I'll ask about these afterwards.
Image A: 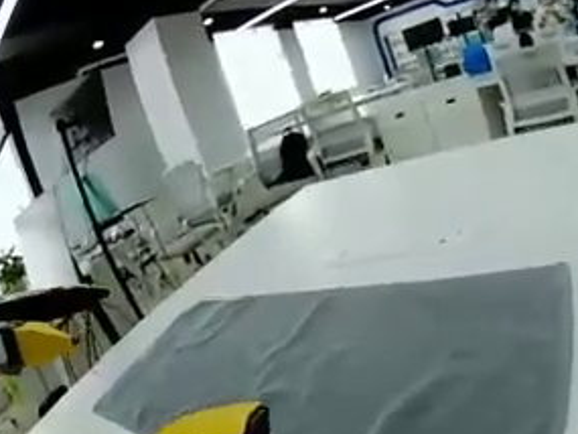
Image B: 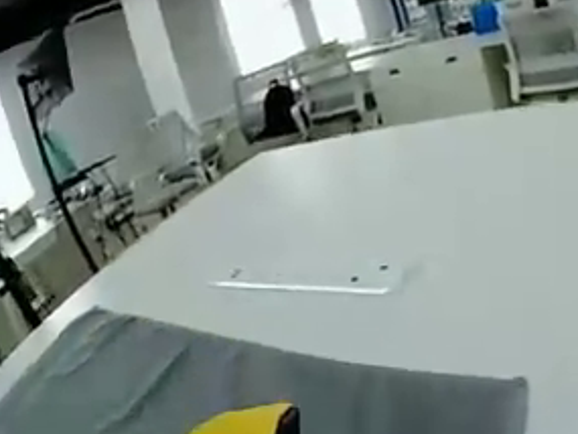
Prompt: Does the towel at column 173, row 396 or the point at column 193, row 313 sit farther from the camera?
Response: point at column 193, row 313

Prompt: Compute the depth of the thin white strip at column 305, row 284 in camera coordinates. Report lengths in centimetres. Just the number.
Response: 49

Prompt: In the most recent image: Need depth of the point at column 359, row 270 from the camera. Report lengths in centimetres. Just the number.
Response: 47

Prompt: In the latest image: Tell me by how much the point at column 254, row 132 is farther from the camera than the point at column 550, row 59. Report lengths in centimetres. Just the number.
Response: 121

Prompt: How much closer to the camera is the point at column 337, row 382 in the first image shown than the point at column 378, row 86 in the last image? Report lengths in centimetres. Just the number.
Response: 236

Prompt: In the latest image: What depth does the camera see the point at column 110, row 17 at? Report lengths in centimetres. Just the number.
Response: 482

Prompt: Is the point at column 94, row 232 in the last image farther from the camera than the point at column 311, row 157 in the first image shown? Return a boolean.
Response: False

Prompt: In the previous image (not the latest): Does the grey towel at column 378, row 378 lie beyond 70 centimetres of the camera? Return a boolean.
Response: False

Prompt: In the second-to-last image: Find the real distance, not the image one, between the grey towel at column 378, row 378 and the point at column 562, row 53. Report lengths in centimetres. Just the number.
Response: 273

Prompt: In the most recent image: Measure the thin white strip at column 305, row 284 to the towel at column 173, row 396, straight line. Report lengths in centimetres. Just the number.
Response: 20

